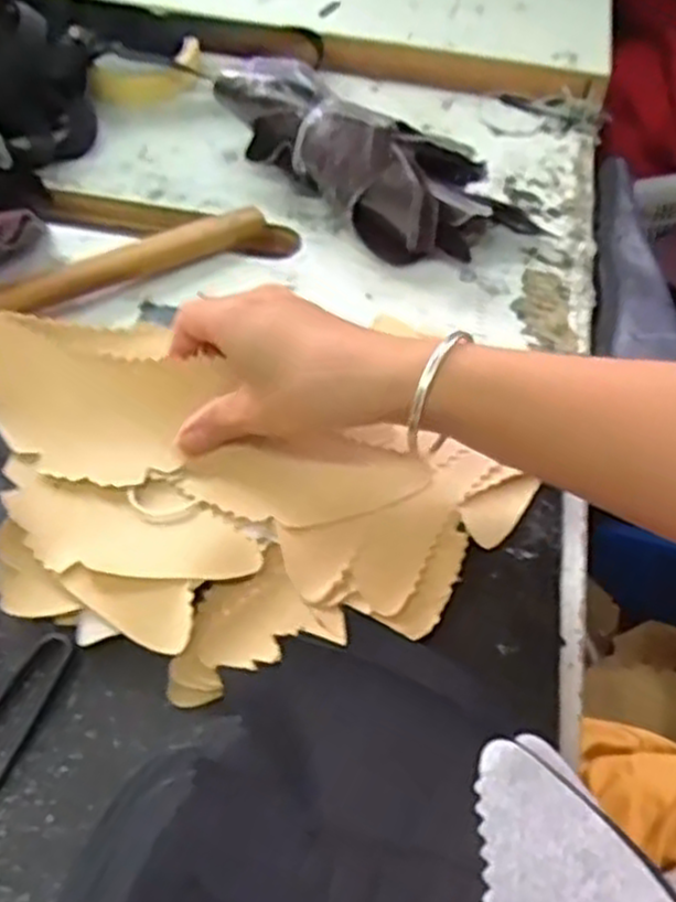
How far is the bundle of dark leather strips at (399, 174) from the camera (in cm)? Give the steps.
Endpoints: (226, 67), (538, 234)
Physical size: about 22.5 cm
Apparent size = sqrt((538 - 226)^2 + (234 - 67)^2) = 354 px
Focal length: about 840 px
Distance from the camera = focal length * physical size / apparent size = 840 * 22.5 / 354 = 53.4 cm
